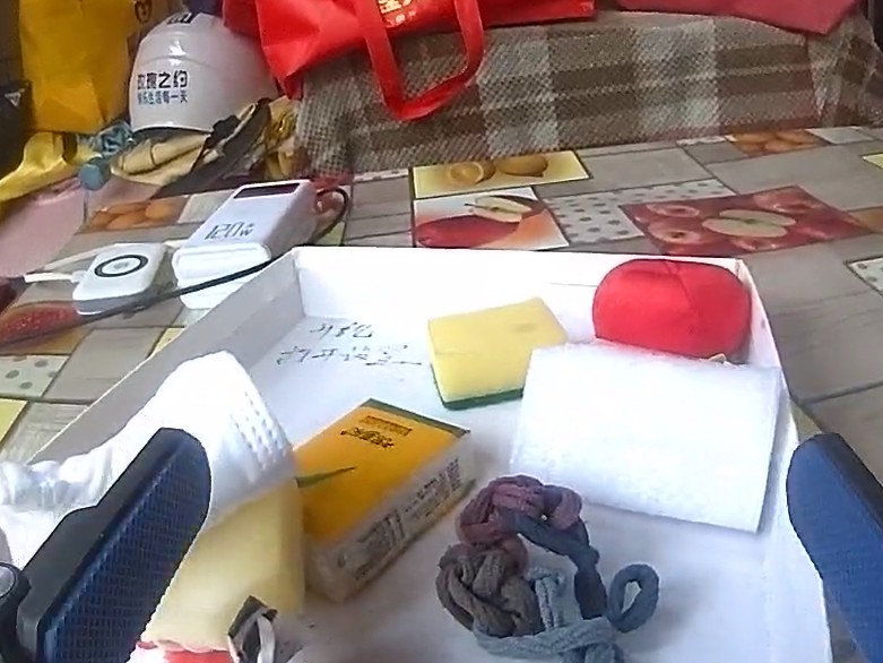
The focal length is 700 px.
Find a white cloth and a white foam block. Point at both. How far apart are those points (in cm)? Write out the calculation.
White cloth: pixel (208, 396), depth ≈ 15.6 cm
White foam block: pixel (641, 431), depth ≈ 21.8 cm
Offset across the image ≈ 11.9 cm
Depth offset = 21.8 − 15.6 = 6.2 cm
Total distance = √(offset across the image² + depth offset²) = √(11.9² + 6.2²) = 13.4 cm
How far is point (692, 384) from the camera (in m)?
0.218
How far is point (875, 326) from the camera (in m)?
0.333
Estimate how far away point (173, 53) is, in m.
0.801
